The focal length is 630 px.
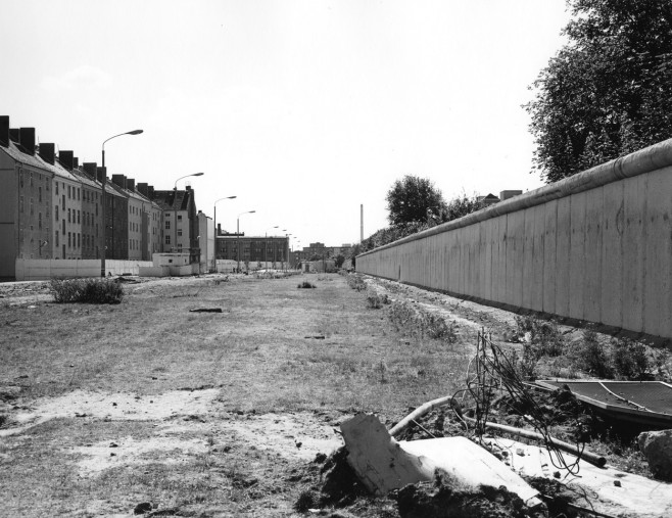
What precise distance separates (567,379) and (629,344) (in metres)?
1.96

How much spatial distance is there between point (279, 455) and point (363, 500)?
1.35 m

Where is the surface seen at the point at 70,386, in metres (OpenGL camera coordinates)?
(-3.02, -1.45, -7.15)

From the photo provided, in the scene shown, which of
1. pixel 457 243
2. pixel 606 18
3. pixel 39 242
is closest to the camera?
pixel 457 243

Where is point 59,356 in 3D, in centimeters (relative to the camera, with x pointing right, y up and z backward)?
(-419, -147, -952)

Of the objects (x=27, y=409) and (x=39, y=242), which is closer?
(x=27, y=409)

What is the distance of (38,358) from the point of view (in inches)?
364

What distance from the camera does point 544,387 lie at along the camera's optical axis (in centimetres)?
538

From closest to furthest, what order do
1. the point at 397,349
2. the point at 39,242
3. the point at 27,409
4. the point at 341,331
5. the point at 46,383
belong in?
the point at 27,409, the point at 46,383, the point at 397,349, the point at 341,331, the point at 39,242

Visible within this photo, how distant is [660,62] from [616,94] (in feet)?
7.72

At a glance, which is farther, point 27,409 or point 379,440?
point 27,409

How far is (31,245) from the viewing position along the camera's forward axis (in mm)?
65000

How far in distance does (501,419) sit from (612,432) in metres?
0.83

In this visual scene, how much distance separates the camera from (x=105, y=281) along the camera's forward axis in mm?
23078

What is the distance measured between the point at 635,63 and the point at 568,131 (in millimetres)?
4552

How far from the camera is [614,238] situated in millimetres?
10219

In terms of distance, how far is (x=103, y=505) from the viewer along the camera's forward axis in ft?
11.6

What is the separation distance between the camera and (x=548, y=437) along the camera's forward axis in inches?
157

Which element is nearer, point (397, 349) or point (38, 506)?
point (38, 506)

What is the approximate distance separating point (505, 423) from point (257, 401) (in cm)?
256

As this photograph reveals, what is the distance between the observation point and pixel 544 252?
544 inches

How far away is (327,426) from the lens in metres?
5.41

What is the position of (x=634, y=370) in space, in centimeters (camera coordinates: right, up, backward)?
(339, -126, -713)
